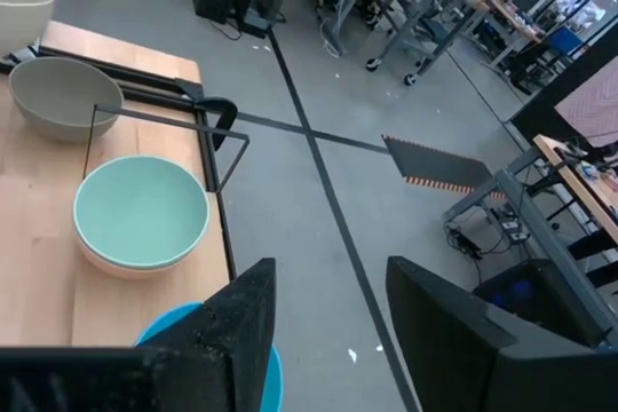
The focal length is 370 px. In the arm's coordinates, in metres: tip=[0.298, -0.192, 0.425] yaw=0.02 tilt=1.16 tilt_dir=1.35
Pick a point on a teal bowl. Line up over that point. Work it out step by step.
Teal bowl: pixel (141, 204)
Spot straight below the gripper: below the picture
Gap right in the picture ≈ -0.060 m
Gap up in the picture ≈ 0.267 m
Picture right, in the arm's axes = (cos(yaw), sin(yaw)) = (cos(0.02), sin(0.02)) = (1.000, 0.020)
Picture up, in the arm's axes = (-sin(yaw), cos(yaw)) = (-0.020, 1.000)
Move = gap right × picture right + gap up × picture up = -0.060 × (1.000, 0.020) + 0.267 × (-0.020, 1.000) = (-0.065, 0.266) m
Target = tip + move = (0.298, -0.192) + (-0.065, 0.266) = (0.233, 0.074) m
Distance to move = √((-0.065)² + 0.266²) = 0.274 m
Lined up to begin with (within 0.02 m)? 0.274 ≥ 0.02, so no
